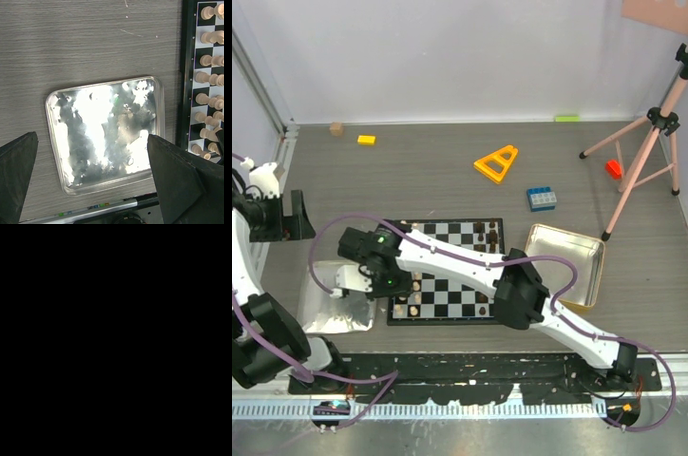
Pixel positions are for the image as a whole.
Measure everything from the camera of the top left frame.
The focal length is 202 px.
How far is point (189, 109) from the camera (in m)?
0.34
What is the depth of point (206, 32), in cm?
29.7
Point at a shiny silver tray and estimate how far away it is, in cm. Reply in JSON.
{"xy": [57, 140], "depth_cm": 31.6}
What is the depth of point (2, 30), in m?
0.26
